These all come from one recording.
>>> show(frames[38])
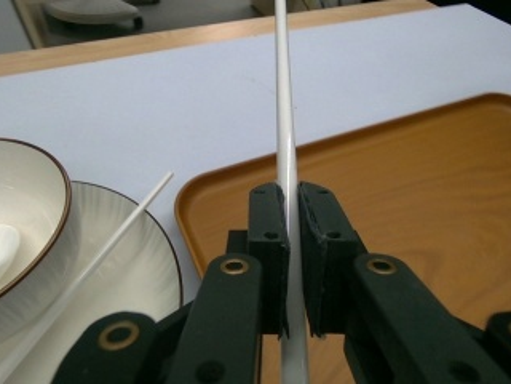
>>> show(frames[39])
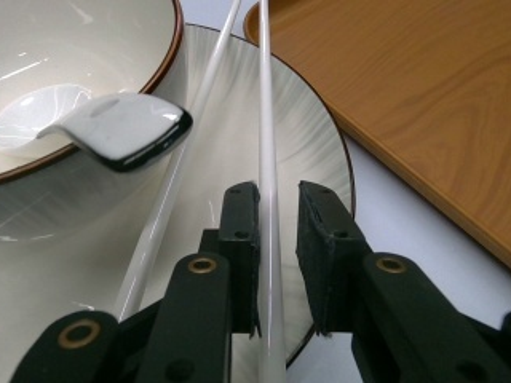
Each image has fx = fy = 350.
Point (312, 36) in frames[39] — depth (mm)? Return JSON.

{"answer_mm": 205}

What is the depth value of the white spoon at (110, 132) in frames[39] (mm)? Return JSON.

{"answer_mm": 60}

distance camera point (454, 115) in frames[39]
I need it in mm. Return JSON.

{"answer_mm": 177}

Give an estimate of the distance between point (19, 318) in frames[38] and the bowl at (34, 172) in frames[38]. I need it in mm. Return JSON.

{"answer_mm": 78}

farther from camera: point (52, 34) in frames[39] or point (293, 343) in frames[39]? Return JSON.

{"answer": "point (52, 34) in frames[39]"}

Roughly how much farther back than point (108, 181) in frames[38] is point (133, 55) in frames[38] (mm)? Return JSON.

{"answer_mm": 130}

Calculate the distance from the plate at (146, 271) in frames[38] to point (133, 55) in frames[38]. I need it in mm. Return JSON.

{"answer_mm": 286}

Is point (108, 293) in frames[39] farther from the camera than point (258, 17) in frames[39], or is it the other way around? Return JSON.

{"answer": "point (258, 17) in frames[39]"}

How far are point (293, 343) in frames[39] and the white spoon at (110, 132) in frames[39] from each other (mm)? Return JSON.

{"answer_mm": 62}

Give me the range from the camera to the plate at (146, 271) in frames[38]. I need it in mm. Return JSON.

{"answer_mm": 204}

